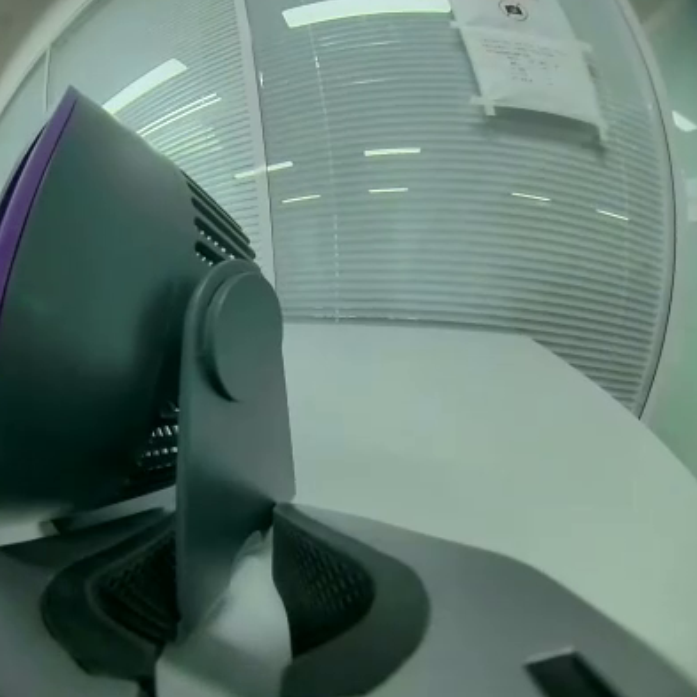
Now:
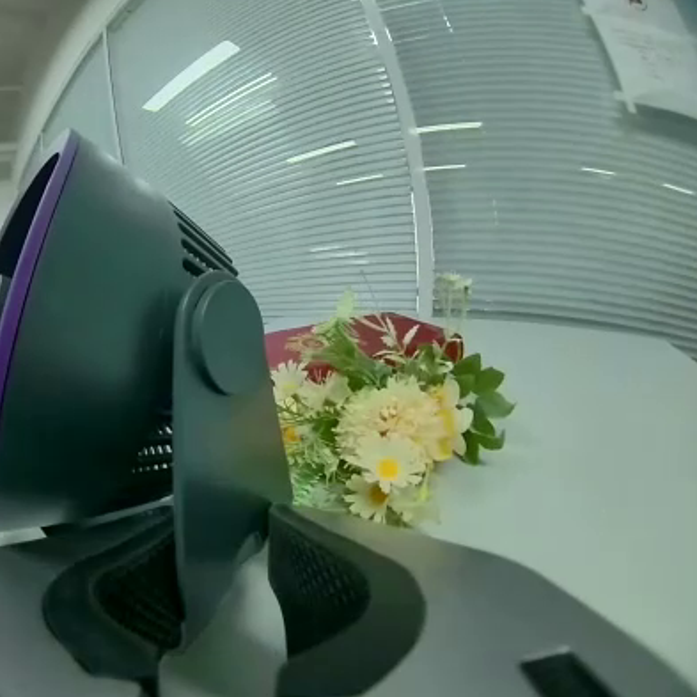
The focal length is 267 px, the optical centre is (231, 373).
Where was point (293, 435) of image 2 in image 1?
hidden
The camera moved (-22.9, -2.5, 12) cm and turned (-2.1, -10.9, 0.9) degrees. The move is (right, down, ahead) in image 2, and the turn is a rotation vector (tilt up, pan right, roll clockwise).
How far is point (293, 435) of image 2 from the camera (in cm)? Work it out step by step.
Same point in image 1: hidden, so can't triangulate
Depth by eye ≈ 19.0 cm
